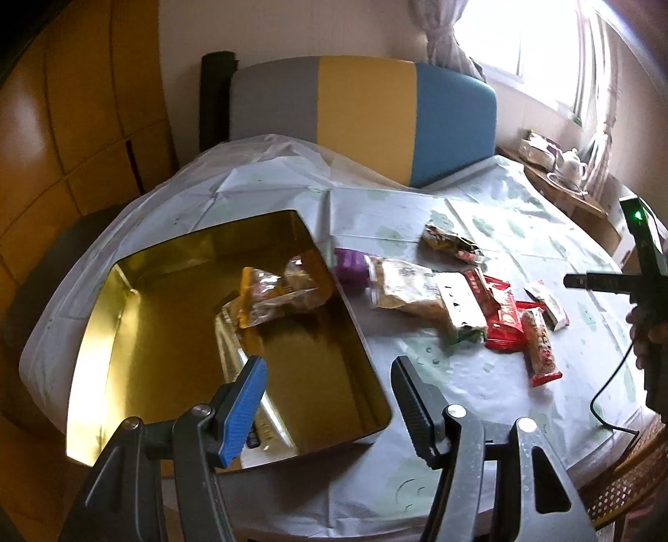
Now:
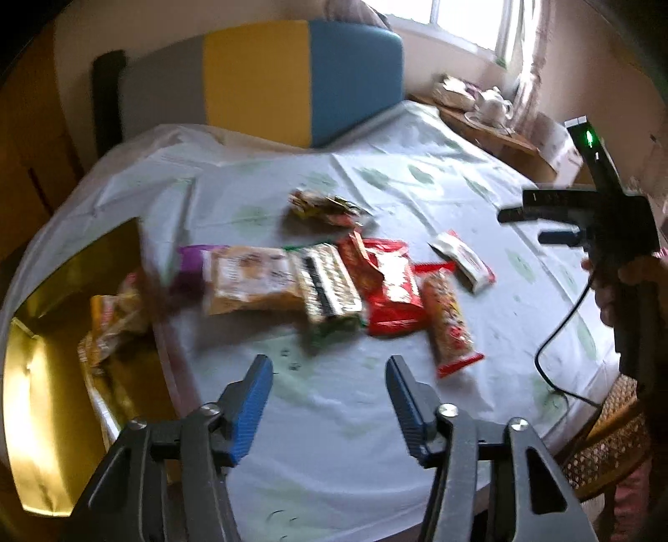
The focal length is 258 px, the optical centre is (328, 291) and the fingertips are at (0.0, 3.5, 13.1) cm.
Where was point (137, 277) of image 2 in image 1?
[302, 261]
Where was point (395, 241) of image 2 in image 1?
[503, 280]
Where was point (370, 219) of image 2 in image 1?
[484, 260]
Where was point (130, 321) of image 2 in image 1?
[299, 296]
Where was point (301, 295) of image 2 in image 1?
[445, 308]
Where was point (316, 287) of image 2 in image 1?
[455, 304]
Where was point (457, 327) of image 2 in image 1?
[547, 350]
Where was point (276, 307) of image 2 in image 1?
[424, 314]
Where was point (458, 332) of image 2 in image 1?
[548, 353]
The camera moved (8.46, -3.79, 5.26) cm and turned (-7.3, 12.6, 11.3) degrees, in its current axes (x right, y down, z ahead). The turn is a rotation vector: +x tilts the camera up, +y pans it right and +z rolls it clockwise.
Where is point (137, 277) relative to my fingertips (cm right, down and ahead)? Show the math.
Same point in image 1: (302, 261)
Lens distortion: too large to triangulate
Estimated depth ≈ 17.9 cm
Right of the camera ≈ -16.7 cm
Down from the camera ≈ -1.2 cm
From the fingertips = (right, down, depth) − fingertips = (-16.7, -1.2, 17.9) − (0.0, 3.5, 13.1) = (-16.7, -4.7, 4.8) cm
If I closed now, would that point be between the fingertips? no
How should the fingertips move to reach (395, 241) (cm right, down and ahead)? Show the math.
Same point in image 1: (503, 280)
Lens distortion: too large to triangulate
Estimated depth ≈ 27.7 cm
Right of the camera ≈ 7.6 cm
Down from the camera ≈ -5.6 cm
From the fingertips = (right, down, depth) − fingertips = (7.6, -5.6, 27.7) − (0.0, 3.5, 13.1) = (7.6, -9.1, 14.6) cm
If I closed now, would that point be between the fingertips? no
